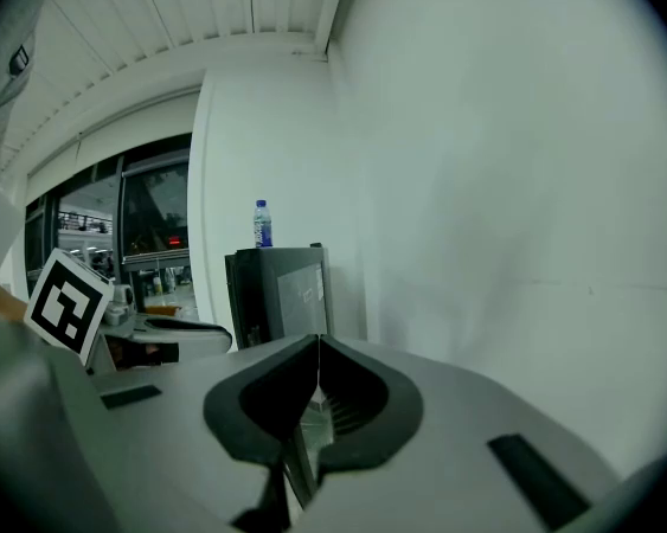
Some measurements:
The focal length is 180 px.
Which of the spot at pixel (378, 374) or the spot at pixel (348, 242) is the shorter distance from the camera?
spot at pixel (378, 374)

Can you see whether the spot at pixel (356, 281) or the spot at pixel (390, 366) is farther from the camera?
spot at pixel (356, 281)

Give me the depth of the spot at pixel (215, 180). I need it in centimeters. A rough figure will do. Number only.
88

